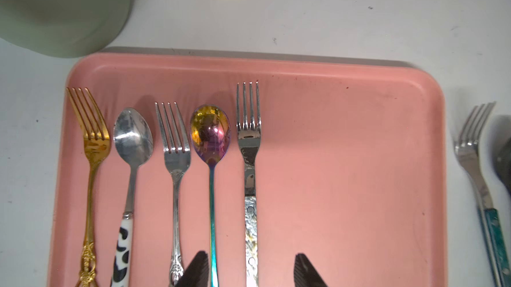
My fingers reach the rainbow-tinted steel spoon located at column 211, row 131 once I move 3.9 cm to the left, 2.1 cm up and 10.9 cm forward.
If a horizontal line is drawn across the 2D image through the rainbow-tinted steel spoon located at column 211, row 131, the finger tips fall below it.
